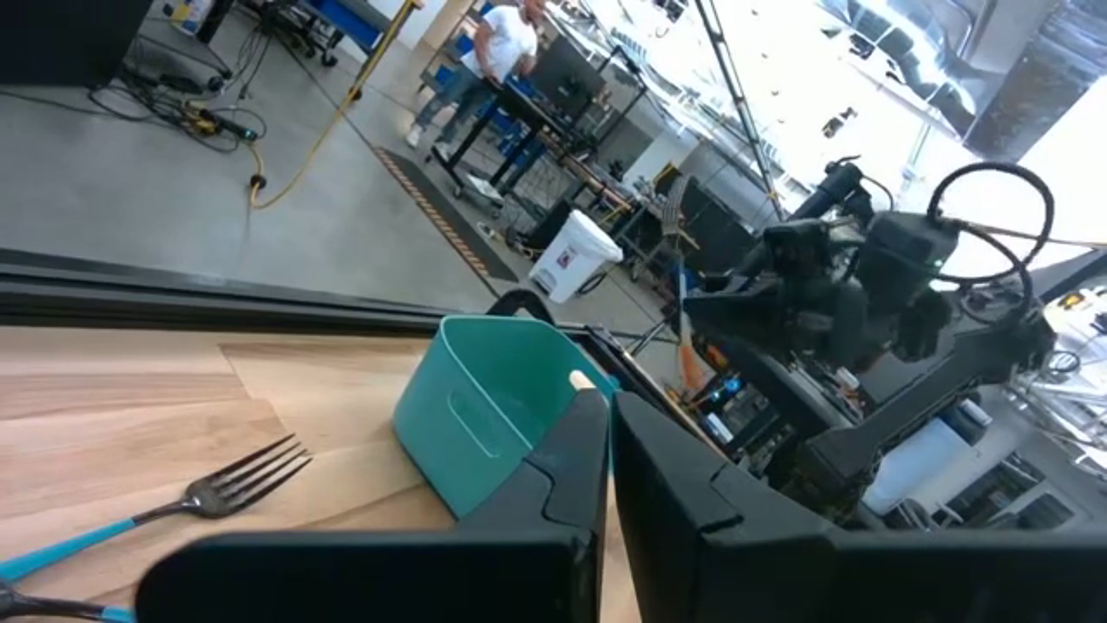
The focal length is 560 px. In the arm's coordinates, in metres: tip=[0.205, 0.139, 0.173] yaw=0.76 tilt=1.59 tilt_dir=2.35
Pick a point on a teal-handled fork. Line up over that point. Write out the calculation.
Teal-handled fork: at (220, 494)
Going straight down, the gripper lands: below the image
Gap right in the image ≈ -0.061 m
Gap up in the image ≈ 0.114 m
Image right, in the arm's axes = (cos(yaw), sin(yaw)) = (cos(0.76), sin(0.76)) = (0.725, 0.689)
Image up, in the arm's axes = (-sin(yaw), cos(yaw)) = (-0.689, 0.725)
Move = gap right × image right + gap up × image up = -0.061 × (0.725, 0.689) + 0.114 × (-0.689, 0.725) = (-0.123, 0.041) m
Goal = tip + move = (0.205, 0.139) + (-0.123, 0.041) = (0.082, 0.180) m
Distance to move = √((-0.123)² + 0.041²) = 0.130 m
Lined up before the move (within 0.02 m)? 0.130 ≥ 0.02, so no
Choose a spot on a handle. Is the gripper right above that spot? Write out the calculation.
Handle: at (66, 547)
Going straight down, the gripper lands: below the image
Gap right in the image ≈ -0.086 m
Gap up in the image ≈ 0.061 m
Image right, in the arm's axes = (cos(yaw), sin(yaw)) = (cos(0.76), sin(0.76)) = (0.725, 0.689)
Image up, in the arm's axes = (-sin(yaw), cos(yaw)) = (-0.689, 0.725)
Move = gap right × image right + gap up × image up = -0.086 × (0.725, 0.689) + 0.061 × (-0.689, 0.725) = (-0.104, -0.015) m
Goal = tip + move = (0.205, 0.139) + (-0.104, -0.015) = (0.101, 0.124) m
Distance to move = √((-0.104)² + (-0.015)²) = 0.105 m
Lined up (within 0.02 m)? 0.105 ≥ 0.02, so no
